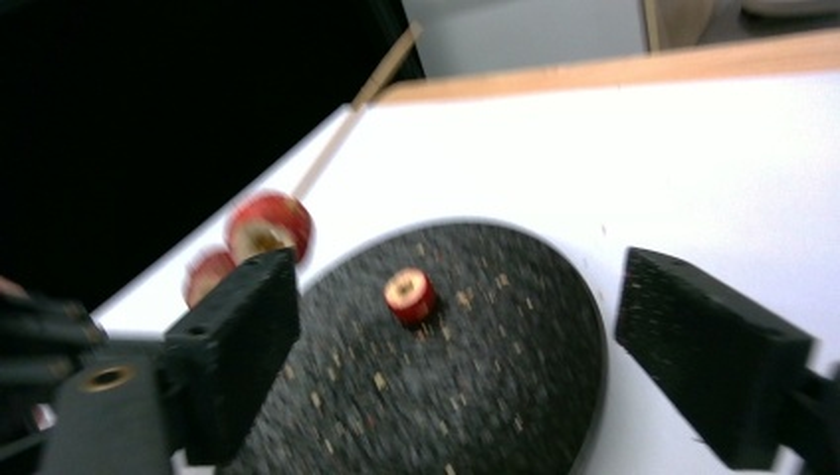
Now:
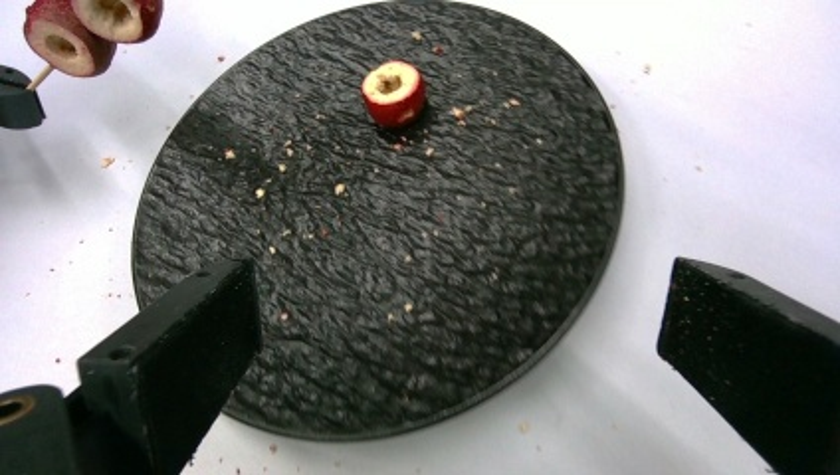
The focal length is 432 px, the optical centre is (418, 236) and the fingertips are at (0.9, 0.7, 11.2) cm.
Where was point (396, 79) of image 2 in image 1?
[409, 284]
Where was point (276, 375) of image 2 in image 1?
out of view
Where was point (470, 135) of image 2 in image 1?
[475, 311]
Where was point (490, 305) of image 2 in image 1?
[521, 454]
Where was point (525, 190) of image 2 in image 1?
[528, 345]
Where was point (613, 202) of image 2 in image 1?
[597, 335]
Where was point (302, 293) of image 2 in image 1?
out of view
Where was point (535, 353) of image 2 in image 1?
out of view
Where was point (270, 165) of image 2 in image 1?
[323, 376]
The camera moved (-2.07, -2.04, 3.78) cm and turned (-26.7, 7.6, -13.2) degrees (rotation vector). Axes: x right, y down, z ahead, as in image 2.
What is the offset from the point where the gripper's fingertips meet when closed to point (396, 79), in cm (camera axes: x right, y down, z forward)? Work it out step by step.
Same point in image 1: (409, 284)
Lens distortion: small
With the camera's turn undone = (409, 284) rotated by (26.7, -7.6, 13.2) degrees = (361, 66)
Shift in x = 361 - 396 = -35 px
Pixels from centre = 361 - 418 = -57 px
Depth = (focal length * move right - pixels from centre * move ahead) / shift = (432 * (-2.07) - (-57) * 3.78) / (-35) = (-894.24 - (-215.46)) / (-35) = -678.78 / (-35) = 19.4 cm
Right of the camera = (x - centre x) * depth / focal length = (396 - 418) * 19.4 / 432 = -1.0 cm
Down from the camera = (y - centre y) * depth / focal length = (79 - 236) * 19.4 / 432 = -7.1 cm
From the fingertips = (right, down, depth) - fingertips = (-1.0, -7.1, 19.4) - (0.9, 0.7, 11.2) = (-1.9, -7.8, 8.2) cm
Between the fingers? no
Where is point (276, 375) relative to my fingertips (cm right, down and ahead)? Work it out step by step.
Same point in image 1: out of view, so can't triangulate
Estimated depth ~ 15.5 cm
Right of the camera = (x - centre x) * depth / focal length = (276 - 418) * 15.5 / 432 = -5.1 cm
Down from the camera = (y - centre y) * depth / focal length = (375 - 236) * 15.5 / 432 = 5.0 cm
From the fingertips = (right, down, depth) - fingertips = (-5.1, 5.0, 15.5) - (0.9, 0.7, 11.2) = (-6.0, 4.3, 4.3) cm
Between the fingers? no
